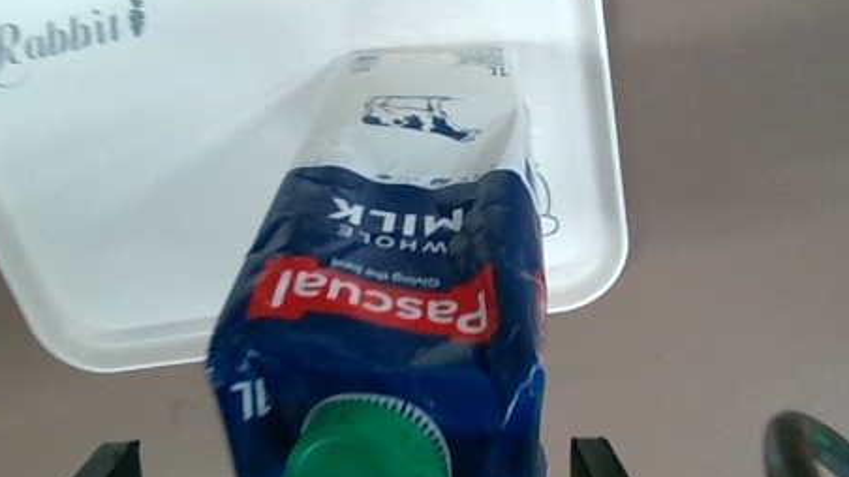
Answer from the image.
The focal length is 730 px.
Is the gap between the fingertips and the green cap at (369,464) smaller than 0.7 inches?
No
